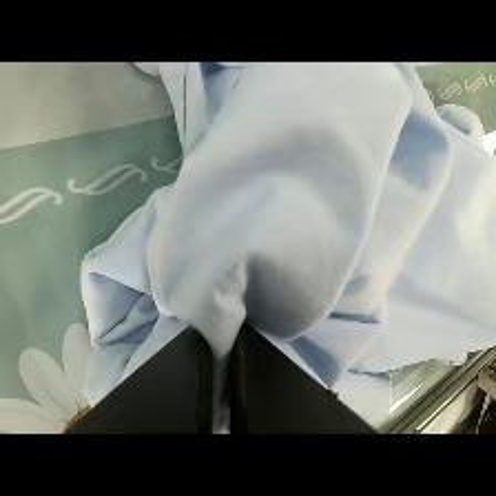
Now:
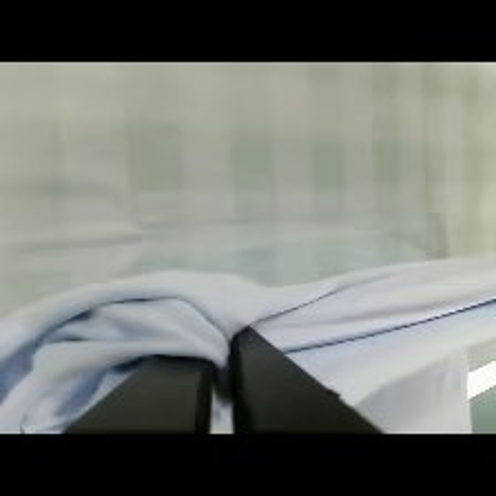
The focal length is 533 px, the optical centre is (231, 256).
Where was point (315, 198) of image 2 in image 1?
out of view
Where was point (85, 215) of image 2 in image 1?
out of view
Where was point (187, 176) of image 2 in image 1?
out of view
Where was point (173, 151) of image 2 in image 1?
out of view
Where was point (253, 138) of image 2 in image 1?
out of view
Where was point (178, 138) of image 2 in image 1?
out of view
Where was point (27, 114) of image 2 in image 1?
out of view
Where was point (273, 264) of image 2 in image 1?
out of view
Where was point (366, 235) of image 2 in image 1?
out of view
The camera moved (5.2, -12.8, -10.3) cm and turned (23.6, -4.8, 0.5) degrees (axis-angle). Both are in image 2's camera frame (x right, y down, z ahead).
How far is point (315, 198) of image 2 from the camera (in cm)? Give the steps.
Match in image 1: out of view, so can't triangulate
Depth by eye ≈ 39.3 cm
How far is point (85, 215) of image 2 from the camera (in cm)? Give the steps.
Match in image 1: out of view, so can't triangulate
Depth by eye ≈ 28.9 cm
